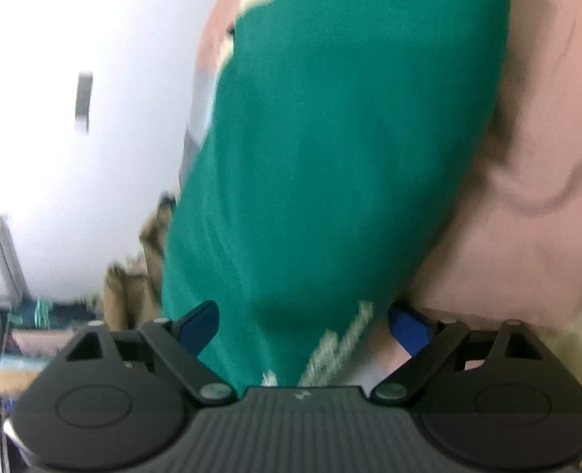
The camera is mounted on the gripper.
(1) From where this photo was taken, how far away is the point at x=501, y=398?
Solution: 4.5 cm
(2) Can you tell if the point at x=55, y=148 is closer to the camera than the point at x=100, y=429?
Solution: no
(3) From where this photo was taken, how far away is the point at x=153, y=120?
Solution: 154.9 cm
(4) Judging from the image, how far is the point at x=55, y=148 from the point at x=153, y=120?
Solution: 68.5 cm
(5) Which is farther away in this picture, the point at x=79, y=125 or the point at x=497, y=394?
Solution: the point at x=79, y=125
